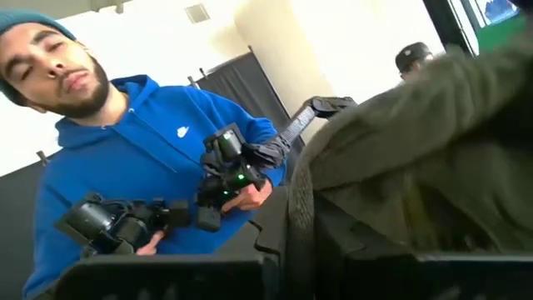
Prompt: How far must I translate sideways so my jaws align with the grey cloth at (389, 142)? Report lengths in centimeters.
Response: 4.5 to the right

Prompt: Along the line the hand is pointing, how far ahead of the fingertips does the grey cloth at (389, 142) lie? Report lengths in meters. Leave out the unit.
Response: 0.023

